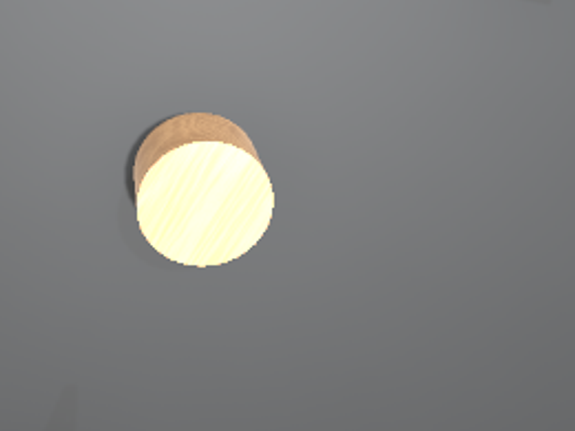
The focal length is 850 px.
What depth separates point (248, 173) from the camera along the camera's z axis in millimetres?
372

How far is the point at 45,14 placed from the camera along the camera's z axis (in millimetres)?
362

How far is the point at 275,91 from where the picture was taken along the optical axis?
400 mm

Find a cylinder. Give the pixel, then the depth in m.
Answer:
[202, 191], 0.372 m

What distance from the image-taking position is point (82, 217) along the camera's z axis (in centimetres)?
40.8

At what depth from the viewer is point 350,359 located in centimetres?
47.4

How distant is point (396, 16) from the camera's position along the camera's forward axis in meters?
0.396
